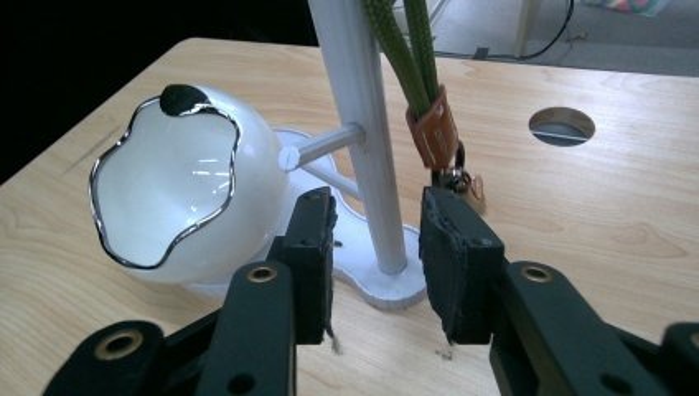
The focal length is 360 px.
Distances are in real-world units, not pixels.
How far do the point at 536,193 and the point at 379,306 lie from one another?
0.469ft

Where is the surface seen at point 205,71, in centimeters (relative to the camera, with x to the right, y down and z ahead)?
(-19.5, -17.1, 48.4)

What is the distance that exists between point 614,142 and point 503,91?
10.4cm

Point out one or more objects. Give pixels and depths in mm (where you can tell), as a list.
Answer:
- bowl [177, 185]: 288 mm
- green lanyard [408, 50]
- upright post [358, 124]: 139 mm

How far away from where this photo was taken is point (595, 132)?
288mm

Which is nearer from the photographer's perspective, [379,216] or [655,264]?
[379,216]

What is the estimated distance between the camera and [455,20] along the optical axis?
1.471 meters

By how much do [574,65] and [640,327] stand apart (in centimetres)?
121.0

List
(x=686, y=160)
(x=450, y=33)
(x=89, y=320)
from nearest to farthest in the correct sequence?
(x=686, y=160), (x=89, y=320), (x=450, y=33)

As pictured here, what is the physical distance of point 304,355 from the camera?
22.7 cm

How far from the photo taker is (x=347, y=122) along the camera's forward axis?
0.462 ft

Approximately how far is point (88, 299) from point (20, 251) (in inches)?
4.70

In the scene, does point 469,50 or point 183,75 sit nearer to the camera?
point 183,75

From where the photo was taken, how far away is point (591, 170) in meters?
0.267

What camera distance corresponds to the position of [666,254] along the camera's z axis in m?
0.219

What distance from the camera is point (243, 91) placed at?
1.429 feet

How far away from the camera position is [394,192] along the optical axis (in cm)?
17.9

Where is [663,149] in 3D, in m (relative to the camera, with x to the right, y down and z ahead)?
(0.235, -0.036, 0.265)
